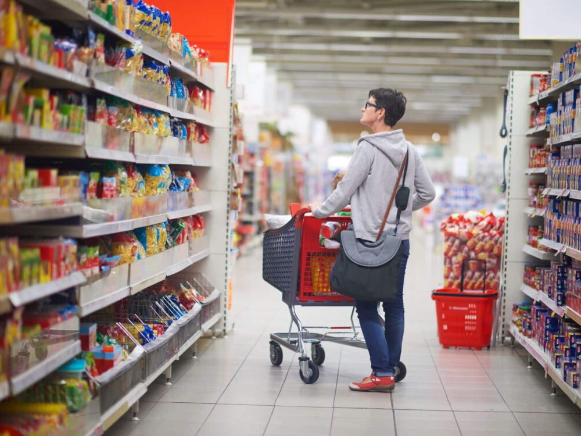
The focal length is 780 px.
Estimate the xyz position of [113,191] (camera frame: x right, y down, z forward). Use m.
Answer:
(-0.87, -0.13, 3.81)

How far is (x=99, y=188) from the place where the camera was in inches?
149

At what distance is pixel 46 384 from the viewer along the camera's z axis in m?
3.18

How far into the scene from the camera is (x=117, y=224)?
3.73m

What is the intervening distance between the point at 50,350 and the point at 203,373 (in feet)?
6.43

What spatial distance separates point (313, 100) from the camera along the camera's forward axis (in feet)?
102

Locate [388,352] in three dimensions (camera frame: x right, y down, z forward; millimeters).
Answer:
(607, 833, 4812)

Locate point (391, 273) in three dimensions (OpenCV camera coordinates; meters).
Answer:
(0.56, 0.31, 4.35)

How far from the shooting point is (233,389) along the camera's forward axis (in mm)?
4663

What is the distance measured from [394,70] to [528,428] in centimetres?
1890

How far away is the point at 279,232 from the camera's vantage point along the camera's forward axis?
5.04m

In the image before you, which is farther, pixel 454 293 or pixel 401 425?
pixel 454 293

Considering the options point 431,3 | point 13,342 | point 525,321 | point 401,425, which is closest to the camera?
point 13,342

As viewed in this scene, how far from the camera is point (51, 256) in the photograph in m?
3.00

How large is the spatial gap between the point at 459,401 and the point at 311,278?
116cm

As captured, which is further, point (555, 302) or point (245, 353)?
point (245, 353)

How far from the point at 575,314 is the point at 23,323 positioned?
279cm

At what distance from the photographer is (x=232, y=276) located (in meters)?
10.9

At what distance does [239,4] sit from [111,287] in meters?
10.5

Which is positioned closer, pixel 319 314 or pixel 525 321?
pixel 525 321

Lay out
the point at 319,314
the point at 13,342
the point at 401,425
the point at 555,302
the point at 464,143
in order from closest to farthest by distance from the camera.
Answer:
the point at 13,342 < the point at 401,425 < the point at 555,302 < the point at 319,314 < the point at 464,143

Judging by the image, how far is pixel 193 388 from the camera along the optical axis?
4.67m

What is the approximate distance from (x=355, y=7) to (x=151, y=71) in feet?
35.1
